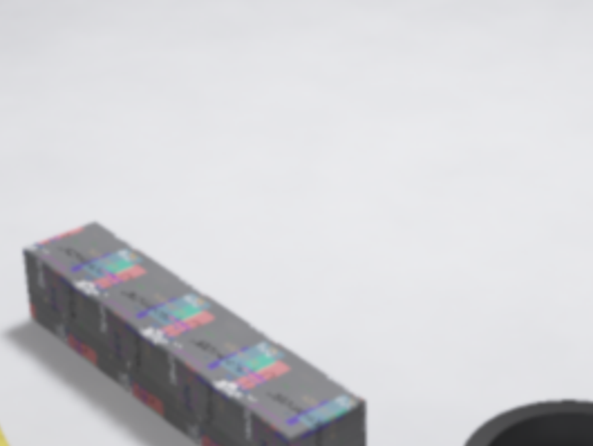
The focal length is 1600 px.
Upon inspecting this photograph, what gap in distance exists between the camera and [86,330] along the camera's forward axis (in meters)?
0.714

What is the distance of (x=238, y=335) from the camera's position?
670mm

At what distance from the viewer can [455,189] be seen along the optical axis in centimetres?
86.0

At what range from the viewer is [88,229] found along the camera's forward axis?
75.0 cm

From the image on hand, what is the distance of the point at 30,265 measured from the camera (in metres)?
0.737
